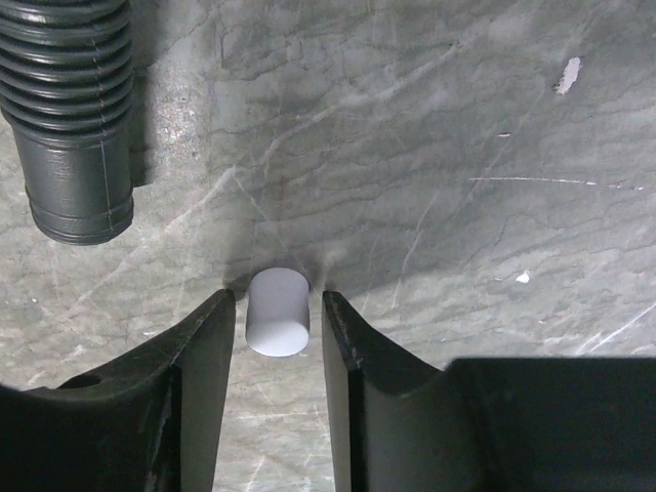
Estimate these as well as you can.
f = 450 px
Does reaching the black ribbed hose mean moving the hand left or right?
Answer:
left
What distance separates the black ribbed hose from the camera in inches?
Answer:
2.9
